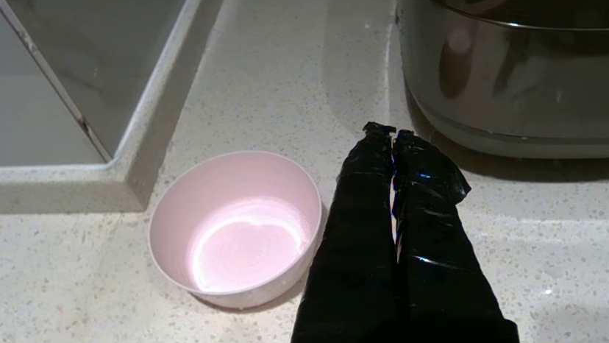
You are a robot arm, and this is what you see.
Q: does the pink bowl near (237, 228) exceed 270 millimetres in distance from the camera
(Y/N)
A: Y
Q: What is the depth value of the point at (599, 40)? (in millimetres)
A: 261 millimetres
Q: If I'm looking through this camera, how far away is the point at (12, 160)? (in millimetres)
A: 389 millimetres
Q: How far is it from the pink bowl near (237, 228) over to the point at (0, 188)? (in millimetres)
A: 192 millimetres
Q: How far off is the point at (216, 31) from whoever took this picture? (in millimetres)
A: 559 millimetres
